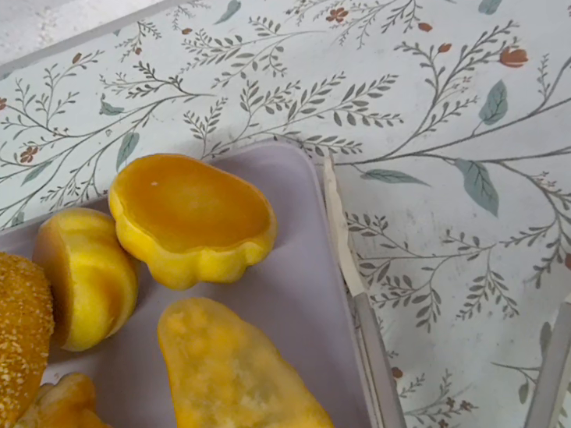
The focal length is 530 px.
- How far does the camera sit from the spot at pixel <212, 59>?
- 40.6 cm.
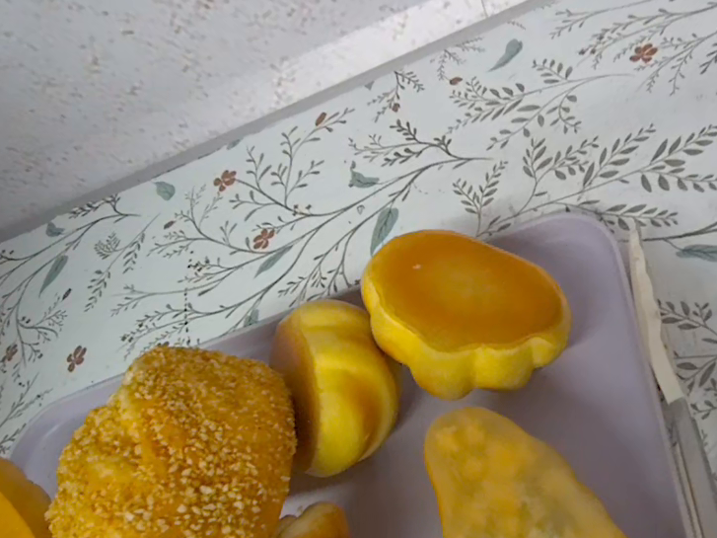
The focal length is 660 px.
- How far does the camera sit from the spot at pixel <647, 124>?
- 33.9 cm.
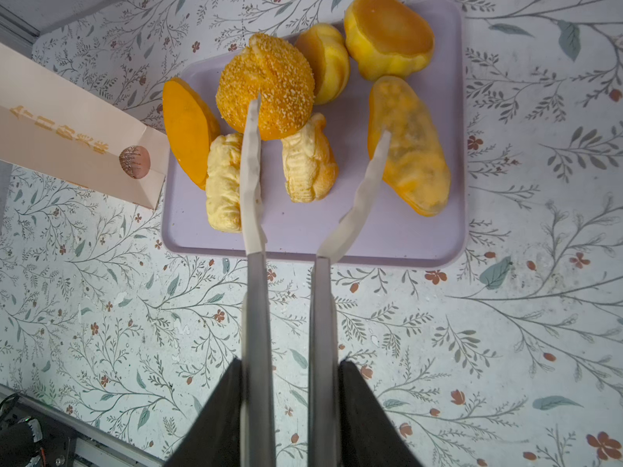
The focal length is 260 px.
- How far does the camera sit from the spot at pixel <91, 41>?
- 48.8 cm.
